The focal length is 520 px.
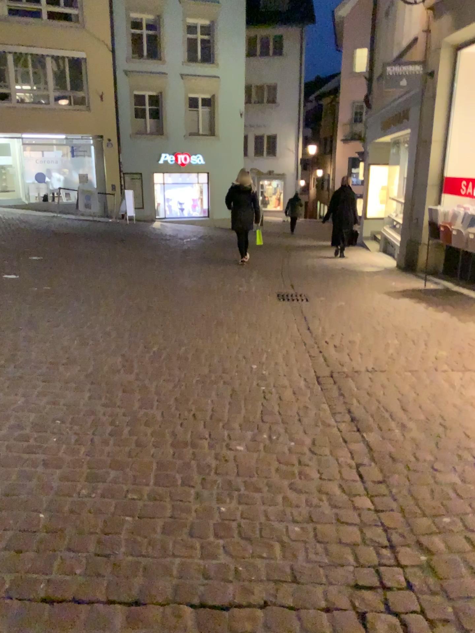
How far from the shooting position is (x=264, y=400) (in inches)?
124

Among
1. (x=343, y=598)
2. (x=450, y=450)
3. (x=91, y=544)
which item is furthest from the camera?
(x=450, y=450)

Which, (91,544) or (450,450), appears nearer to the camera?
(91,544)

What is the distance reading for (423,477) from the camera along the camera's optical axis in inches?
94.3

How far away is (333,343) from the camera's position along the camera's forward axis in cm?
427

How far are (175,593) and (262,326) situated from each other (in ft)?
10.4

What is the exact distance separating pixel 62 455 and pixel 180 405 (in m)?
0.78

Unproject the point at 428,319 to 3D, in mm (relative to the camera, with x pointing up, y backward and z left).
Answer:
(-90, -4961, -1824)

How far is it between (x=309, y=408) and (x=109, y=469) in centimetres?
126

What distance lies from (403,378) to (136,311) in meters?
2.57

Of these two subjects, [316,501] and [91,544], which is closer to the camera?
[91,544]

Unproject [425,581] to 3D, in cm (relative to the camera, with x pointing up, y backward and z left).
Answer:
(-93, -179, -65)

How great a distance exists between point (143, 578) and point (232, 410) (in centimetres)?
135

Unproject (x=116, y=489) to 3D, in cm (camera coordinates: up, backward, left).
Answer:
(-76, -220, 51)

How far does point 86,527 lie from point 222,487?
1.94 feet

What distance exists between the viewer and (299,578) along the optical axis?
1762 mm

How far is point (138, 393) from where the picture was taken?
316 cm

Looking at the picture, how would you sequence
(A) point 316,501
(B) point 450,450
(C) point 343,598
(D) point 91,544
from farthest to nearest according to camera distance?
1. (B) point 450,450
2. (A) point 316,501
3. (D) point 91,544
4. (C) point 343,598

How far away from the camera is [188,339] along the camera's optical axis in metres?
4.26

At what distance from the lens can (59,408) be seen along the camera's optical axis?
2.92 m

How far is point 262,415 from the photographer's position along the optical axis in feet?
9.73

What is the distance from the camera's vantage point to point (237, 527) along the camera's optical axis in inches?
79.4
